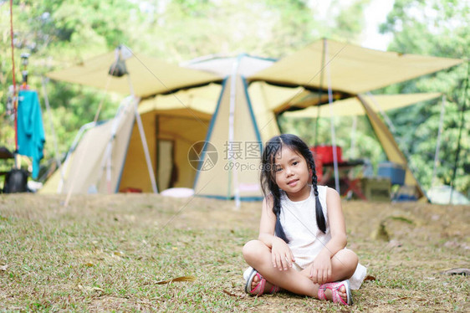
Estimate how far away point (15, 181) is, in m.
5.070
